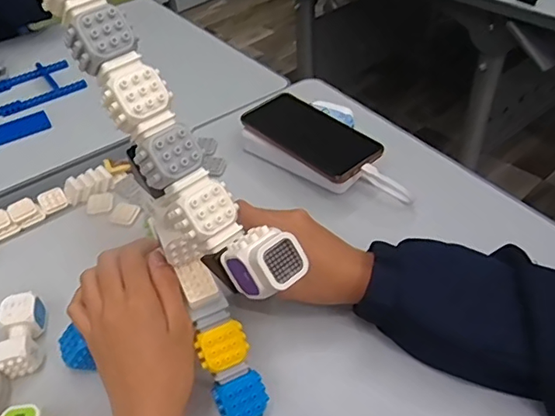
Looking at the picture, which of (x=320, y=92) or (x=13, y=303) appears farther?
(x=320, y=92)

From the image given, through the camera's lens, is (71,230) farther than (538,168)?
No

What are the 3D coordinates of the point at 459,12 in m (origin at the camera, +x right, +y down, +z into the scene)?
(0.342, -0.369, 0.995)

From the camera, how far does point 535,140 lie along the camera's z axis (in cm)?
154.9

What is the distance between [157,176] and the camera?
31.0 cm

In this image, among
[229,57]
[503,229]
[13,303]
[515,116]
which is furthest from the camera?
[515,116]

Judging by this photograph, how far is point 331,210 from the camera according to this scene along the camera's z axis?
55.8 centimetres

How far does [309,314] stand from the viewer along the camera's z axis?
0.452m

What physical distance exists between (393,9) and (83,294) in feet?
4.920

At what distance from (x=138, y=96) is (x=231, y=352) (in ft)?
0.634

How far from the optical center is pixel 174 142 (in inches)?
12.19

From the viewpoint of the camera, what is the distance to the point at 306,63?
4.746ft

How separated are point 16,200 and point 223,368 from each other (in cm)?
34.1

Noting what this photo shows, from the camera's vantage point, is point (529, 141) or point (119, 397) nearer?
point (119, 397)

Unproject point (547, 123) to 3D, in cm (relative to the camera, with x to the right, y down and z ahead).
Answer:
(77.4, -24.2, 152.1)

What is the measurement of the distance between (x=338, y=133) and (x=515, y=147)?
1.191 m

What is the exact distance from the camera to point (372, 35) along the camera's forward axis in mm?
1743

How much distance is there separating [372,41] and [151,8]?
3.341 ft

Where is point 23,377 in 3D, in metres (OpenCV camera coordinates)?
(-0.213, 0.142, 0.428)

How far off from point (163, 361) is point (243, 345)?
61mm

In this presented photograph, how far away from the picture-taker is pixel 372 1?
5.349 feet

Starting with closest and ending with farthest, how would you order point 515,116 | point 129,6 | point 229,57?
point 229,57, point 129,6, point 515,116

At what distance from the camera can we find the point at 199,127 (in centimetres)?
65.3
